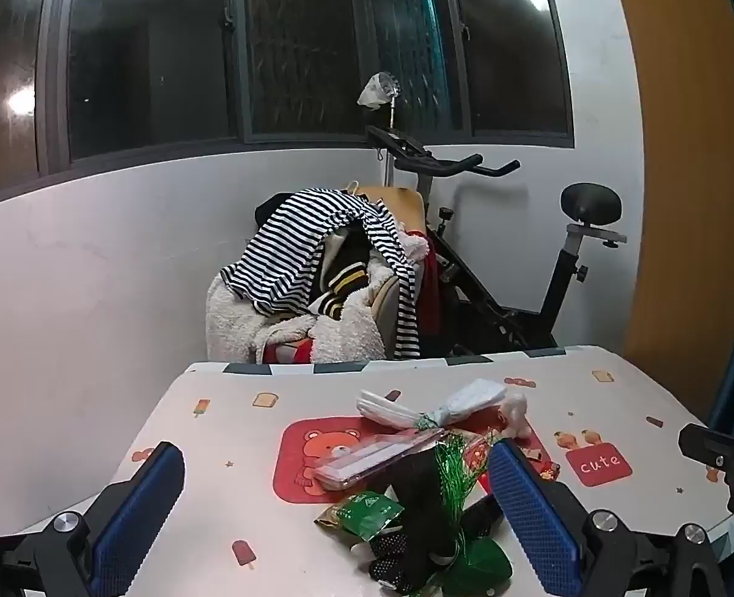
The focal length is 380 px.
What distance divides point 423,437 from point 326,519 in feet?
0.511

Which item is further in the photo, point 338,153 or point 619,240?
point 338,153

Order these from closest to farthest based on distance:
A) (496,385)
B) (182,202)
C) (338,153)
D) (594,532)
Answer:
(594,532), (496,385), (182,202), (338,153)

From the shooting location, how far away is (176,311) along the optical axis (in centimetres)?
108.7

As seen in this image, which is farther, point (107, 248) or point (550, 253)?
point (550, 253)

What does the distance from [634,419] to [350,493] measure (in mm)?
487

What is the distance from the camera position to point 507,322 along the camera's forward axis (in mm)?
1057

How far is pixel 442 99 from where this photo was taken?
1.685 metres

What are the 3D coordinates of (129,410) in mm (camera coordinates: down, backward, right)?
(344, -990, -755)

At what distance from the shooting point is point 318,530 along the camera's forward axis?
36.4 centimetres

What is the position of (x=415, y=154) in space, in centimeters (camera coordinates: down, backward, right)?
(-51.6, -127.6, 17.8)

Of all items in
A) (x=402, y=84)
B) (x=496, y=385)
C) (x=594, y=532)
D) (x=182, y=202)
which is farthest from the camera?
(x=402, y=84)

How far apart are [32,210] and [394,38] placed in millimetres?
1865

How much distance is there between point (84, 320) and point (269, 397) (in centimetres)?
68.1

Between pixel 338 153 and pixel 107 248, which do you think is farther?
pixel 338 153

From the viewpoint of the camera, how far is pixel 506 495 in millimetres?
96

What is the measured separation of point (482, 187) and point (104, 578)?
1.601m

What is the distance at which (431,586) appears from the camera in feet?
0.925

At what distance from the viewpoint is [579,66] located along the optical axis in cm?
103.0

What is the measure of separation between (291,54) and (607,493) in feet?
6.243

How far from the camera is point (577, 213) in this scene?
0.963 meters

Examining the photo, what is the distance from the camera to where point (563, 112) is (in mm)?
1185

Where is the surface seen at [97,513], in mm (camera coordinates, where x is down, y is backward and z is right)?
(48, -59, -61)
